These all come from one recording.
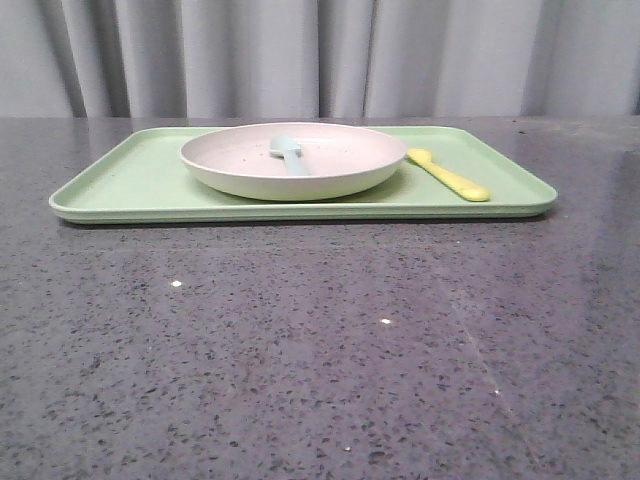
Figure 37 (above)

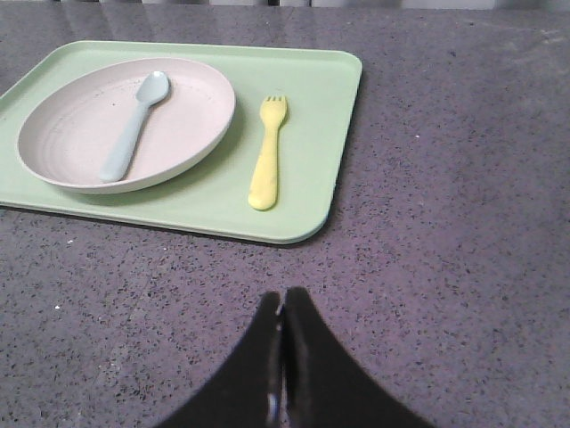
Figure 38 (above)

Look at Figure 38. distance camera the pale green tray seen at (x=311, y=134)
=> Estimated at 406 millimeters.
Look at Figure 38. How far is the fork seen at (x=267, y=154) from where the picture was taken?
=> I'd estimate 384 millimeters.
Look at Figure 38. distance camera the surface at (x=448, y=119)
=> Maybe 406 millimeters.
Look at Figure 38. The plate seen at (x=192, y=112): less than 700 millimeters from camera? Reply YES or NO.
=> YES
